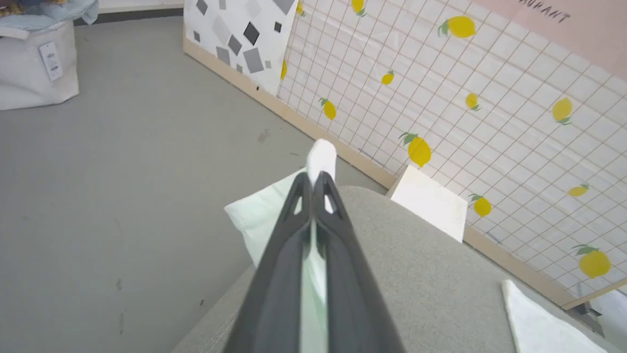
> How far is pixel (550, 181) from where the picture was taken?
732 millimeters
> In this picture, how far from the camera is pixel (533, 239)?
834 millimeters
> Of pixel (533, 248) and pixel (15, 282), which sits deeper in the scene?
pixel (533, 248)
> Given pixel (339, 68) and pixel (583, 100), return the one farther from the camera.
pixel (339, 68)
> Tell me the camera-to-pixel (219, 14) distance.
1006 millimeters
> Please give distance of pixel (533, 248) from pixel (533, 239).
35 millimeters
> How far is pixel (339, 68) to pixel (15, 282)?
982 millimeters
